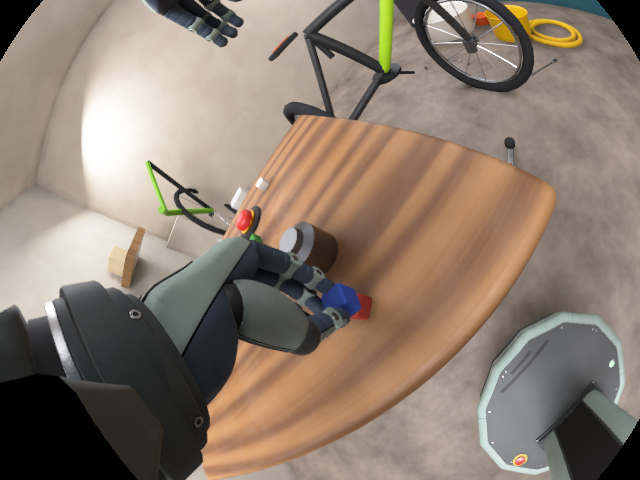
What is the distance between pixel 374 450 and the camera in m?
0.71

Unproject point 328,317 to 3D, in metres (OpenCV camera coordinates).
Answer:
(0.005, 0.042, 0.115)

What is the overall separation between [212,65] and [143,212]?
1799 mm

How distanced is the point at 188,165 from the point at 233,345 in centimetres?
255.9

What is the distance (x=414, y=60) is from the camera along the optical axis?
1.40 m

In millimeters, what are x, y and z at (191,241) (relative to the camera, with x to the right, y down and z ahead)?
(-1538, 18, 2338)

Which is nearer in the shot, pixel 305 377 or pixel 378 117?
pixel 305 377

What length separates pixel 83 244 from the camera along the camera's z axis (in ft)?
4.07

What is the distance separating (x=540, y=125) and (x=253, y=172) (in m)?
2.65

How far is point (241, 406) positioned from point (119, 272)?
2011mm

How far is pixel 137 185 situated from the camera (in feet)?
5.95

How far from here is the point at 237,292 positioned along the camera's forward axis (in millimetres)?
77

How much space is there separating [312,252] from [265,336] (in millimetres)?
123

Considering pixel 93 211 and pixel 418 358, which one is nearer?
pixel 418 358

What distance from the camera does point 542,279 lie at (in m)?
0.52

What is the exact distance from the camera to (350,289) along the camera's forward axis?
155mm

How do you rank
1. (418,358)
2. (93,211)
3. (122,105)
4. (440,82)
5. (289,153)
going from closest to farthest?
1. (418,358)
2. (289,153)
3. (440,82)
4. (122,105)
5. (93,211)

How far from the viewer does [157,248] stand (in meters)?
2.08

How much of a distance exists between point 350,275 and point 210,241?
8.665ft

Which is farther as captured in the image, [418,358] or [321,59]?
[321,59]

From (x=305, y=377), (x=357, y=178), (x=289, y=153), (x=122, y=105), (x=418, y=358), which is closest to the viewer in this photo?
(x=418, y=358)

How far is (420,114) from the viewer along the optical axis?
1207 millimetres

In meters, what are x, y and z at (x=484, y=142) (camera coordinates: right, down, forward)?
(0.853, -0.506, 0.844)
